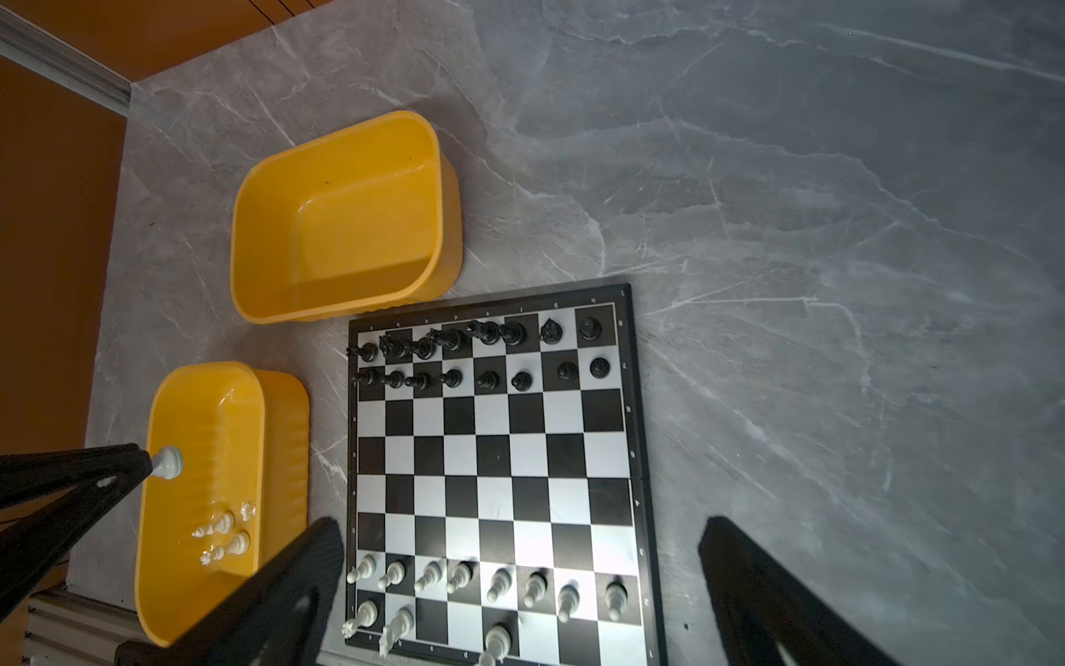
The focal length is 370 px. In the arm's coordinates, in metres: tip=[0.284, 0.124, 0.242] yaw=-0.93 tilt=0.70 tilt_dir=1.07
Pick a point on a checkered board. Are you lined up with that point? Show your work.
Checkered board: at (493, 479)
Spot straight below the gripper: (606, 432)
Offset right in the image ≈ -0.096 m
Offset up in the image ≈ -0.039 m
Image right, in the arm's axes = (cos(yaw), sin(yaw)) = (cos(-0.93), sin(-0.93)) = (0.598, -0.802)
Image up, in the arm's axes = (-sin(yaw), cos(yaw)) = (0.802, 0.598)
Move = offset right × image right + offset up × image up = -0.096 × (0.598, -0.802) + (-0.039) × (0.802, 0.598) = (-0.089, 0.054) m
Target = tip + move = (0.284, 0.124) + (-0.089, 0.054) = (0.195, 0.178) m
Length of the move = √((-0.089)² + 0.054²) = 0.104 m
Lined up (within 0.02 m)? 0.104 ≥ 0.02, so no
